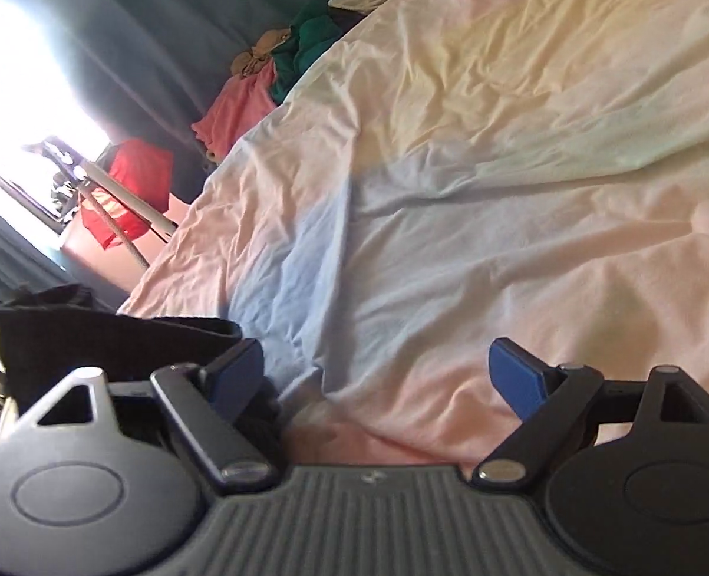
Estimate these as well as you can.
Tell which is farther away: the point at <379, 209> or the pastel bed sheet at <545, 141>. The point at <379, 209>
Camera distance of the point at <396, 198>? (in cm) 37.5 cm
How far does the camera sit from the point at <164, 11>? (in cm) 140.5 cm
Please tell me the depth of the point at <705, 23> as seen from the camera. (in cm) 21.4 cm
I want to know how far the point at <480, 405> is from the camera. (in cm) 21.8 cm
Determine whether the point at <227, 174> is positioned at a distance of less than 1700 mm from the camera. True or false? True
